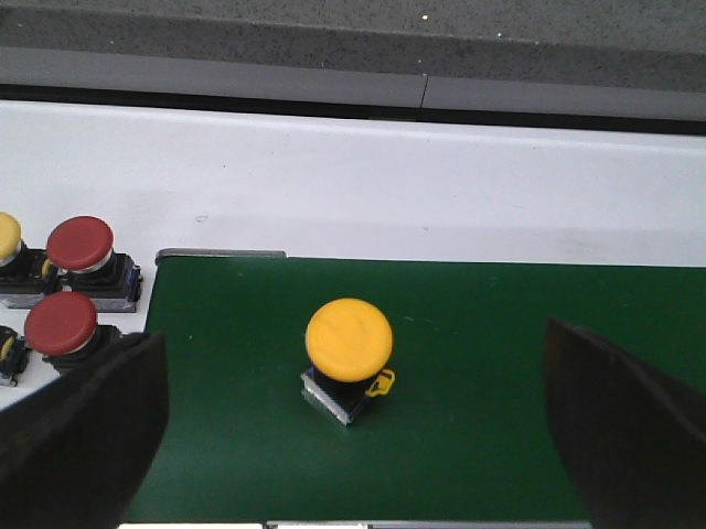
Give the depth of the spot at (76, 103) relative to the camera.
Looking through the camera, the spot at (76, 103) is about 48.7 cm away.

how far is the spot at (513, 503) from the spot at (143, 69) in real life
As the crow flies, the spot at (143, 69) to the spot at (513, 503) is 41.8 cm.

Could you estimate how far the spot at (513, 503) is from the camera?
From the look of it, the spot at (513, 503) is 27.0 cm from the camera.

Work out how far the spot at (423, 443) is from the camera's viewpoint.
From the look of it, the spot at (423, 443) is 28.2 cm from the camera.

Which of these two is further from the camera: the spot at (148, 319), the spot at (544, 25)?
Given the spot at (148, 319) and the spot at (544, 25), the farther one from the lens is the spot at (544, 25).

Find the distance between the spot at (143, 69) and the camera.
The spot at (143, 69) appears at a camera distance of 45.7 cm.

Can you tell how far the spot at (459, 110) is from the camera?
Seen from the camera, the spot at (459, 110) lies at a depth of 49.6 cm.

